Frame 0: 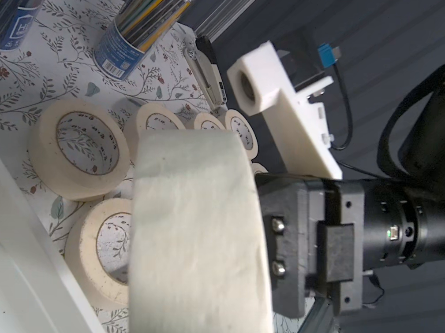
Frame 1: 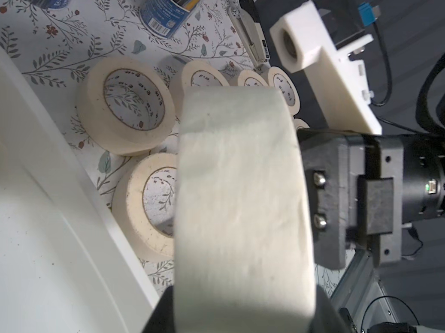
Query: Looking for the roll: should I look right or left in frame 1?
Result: left
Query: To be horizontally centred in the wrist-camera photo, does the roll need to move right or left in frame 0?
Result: right
